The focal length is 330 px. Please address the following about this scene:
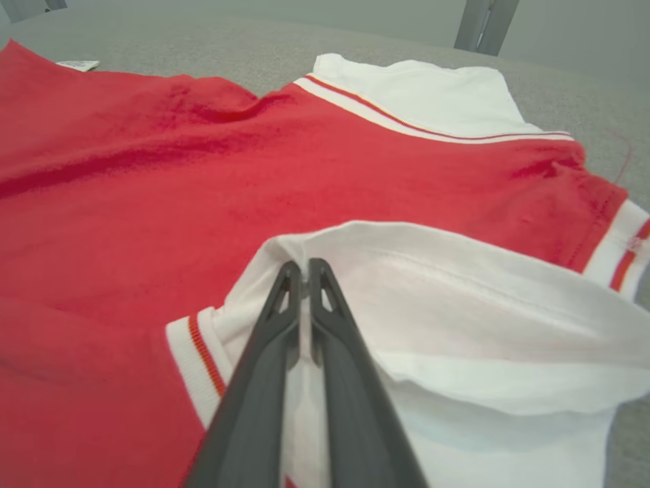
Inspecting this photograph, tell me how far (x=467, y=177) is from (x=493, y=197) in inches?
0.63

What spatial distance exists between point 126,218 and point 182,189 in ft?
0.104

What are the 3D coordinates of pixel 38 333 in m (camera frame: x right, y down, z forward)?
(-0.111, 0.035, 0.117)

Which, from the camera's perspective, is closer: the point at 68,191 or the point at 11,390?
the point at 11,390

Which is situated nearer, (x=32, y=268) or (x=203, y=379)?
(x=203, y=379)

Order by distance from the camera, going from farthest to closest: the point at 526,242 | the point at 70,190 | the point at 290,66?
the point at 290,66 → the point at 70,190 → the point at 526,242

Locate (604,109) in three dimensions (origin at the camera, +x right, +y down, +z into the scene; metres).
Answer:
(0.199, -0.096, 0.247)

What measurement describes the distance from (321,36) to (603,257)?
30.3 cm

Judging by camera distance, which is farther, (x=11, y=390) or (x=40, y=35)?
(x=40, y=35)

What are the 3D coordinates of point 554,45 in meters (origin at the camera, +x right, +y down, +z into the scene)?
(0.357, -0.309, 0.534)

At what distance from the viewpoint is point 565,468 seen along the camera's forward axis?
10.8cm

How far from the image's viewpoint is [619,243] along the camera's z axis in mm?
130

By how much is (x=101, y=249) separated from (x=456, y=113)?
8.70 inches

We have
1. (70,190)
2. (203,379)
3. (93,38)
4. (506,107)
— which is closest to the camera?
(203,379)

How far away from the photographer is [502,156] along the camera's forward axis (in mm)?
173

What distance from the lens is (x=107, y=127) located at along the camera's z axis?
0.188 meters

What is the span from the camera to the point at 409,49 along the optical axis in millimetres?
309

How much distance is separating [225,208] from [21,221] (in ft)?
0.368

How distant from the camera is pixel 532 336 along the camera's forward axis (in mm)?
121

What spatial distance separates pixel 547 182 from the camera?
0.150 meters

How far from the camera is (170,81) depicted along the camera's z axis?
0.202 metres

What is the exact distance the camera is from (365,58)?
28.3 cm

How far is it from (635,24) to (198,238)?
2.205ft
